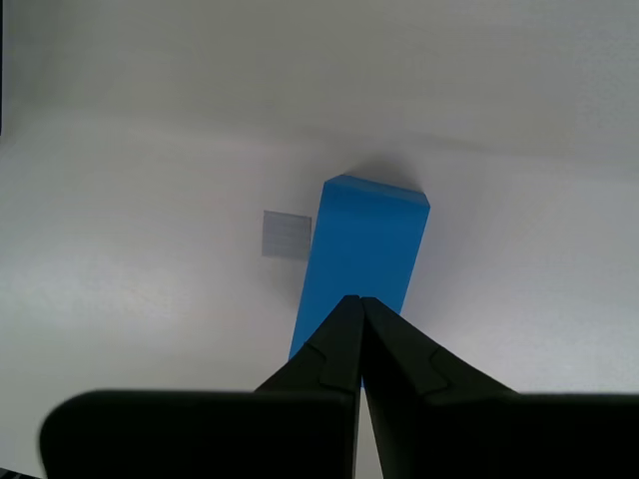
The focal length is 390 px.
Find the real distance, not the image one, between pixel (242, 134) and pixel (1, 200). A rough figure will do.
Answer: ~154 millimeters.
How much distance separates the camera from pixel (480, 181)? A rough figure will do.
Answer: ~173 millimeters.
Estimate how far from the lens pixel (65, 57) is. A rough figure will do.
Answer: ~192 millimeters.
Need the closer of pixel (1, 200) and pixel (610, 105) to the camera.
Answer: Pixel (610, 105).
